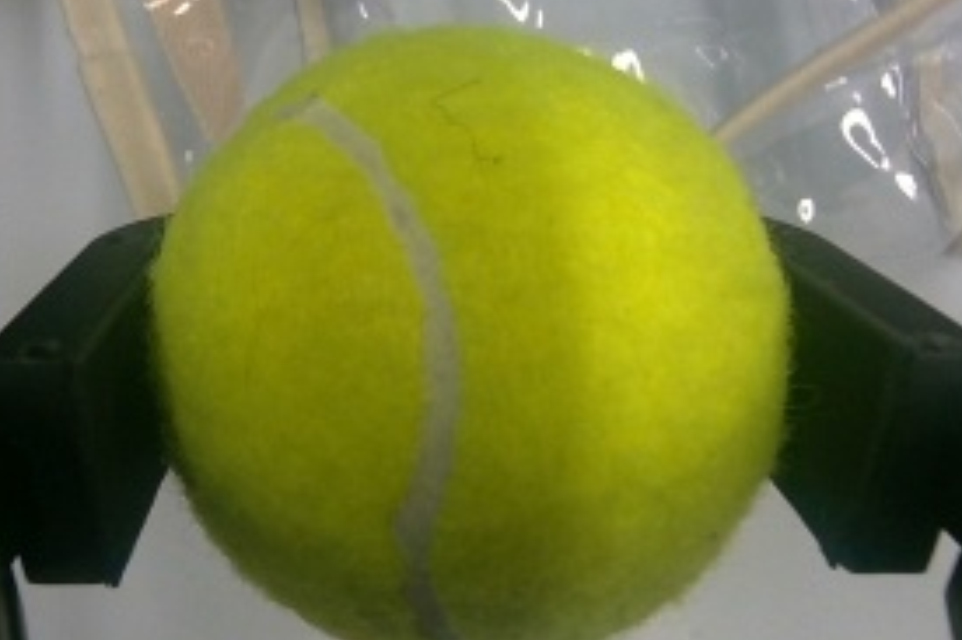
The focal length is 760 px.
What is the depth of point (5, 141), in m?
0.32
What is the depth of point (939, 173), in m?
0.30
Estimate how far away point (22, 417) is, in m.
0.07
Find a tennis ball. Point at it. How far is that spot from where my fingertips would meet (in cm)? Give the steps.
Where the fingertips would meet: at (454, 323), depth ~ 11.2 cm
Tennis ball: at (470, 288), depth ~ 6.5 cm
Forward = object depth - fingertip depth = 6.5 - 11.2 = -4.7 cm
Right of the fingertips ~ -0.2 cm
Down from the fingertips ~ -0.6 cm
Distance = sqrt(forward**2 + right**2 + down**2) = sqrt((-4.7)**2 + (-0.2)**2 + (-0.6)**2) = 4.7 cm
